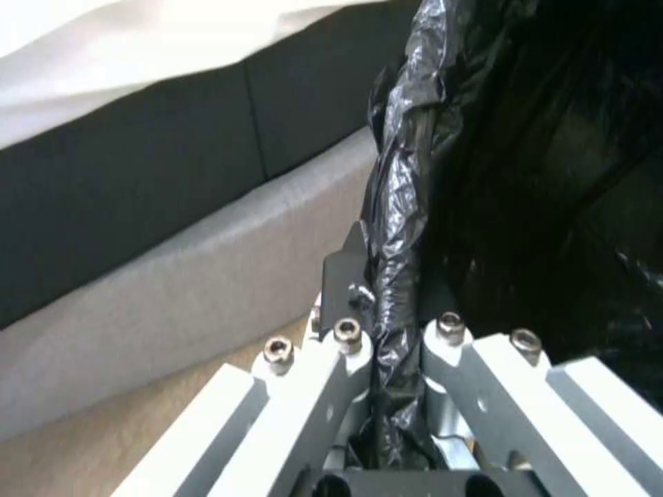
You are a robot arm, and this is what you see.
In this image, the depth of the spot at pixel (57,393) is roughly 17.0 inches.
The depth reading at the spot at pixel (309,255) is 19.0 inches.
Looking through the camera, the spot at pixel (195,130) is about 13.6 inches away.
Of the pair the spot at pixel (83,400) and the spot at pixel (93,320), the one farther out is the spot at pixel (83,400).
